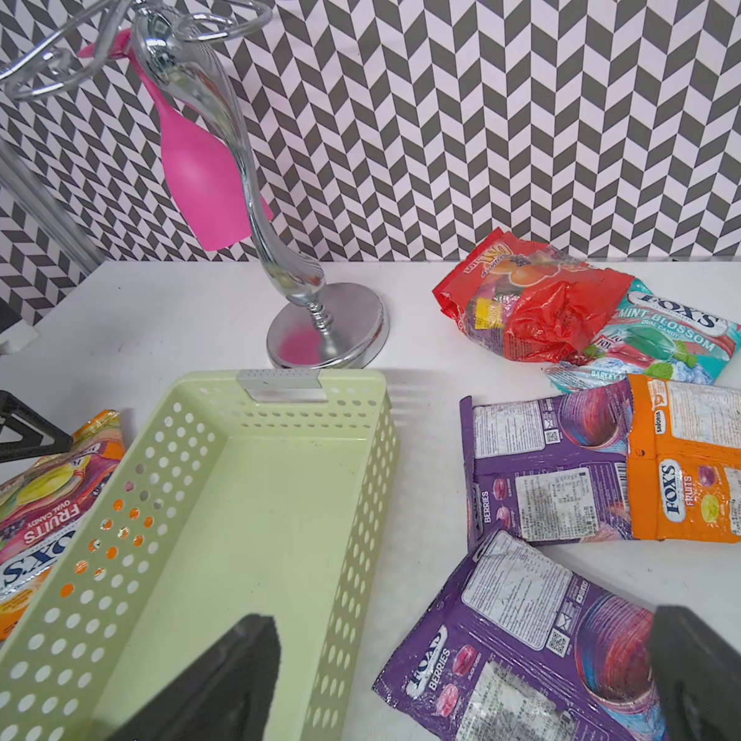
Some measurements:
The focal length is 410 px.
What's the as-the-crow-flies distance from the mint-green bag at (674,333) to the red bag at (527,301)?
Approx. 14.6 cm.
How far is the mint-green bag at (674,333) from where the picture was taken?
Approx. 40.7 cm.
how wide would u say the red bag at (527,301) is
Approx. 17.0 cm.
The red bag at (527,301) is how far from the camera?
Approx. 41.0 cm.
